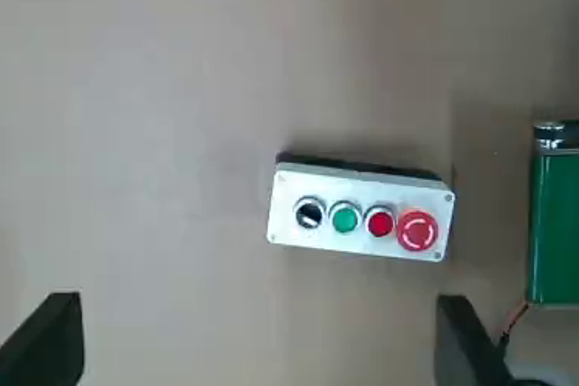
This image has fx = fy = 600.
Lateral offset, tool tip to the control box at x=361, y=214 in centimeters?
6.3 right

From the tips of the fingers, how far forward along the approach axis is the control box at x=361, y=214 in centimeters? Digits only.
39.2

